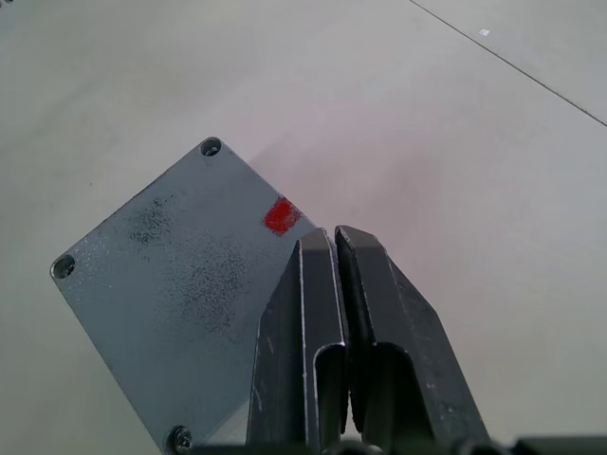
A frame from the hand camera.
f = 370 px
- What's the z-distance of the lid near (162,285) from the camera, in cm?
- Estimated at 11.0 cm.
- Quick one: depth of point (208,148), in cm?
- I'd estimate 13.5 cm.
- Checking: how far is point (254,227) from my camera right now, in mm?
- Roughly 116 mm.
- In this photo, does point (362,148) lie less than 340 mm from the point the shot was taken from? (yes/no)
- yes
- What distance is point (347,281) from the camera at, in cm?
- 7.0 cm or so.
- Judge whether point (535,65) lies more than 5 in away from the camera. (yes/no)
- yes
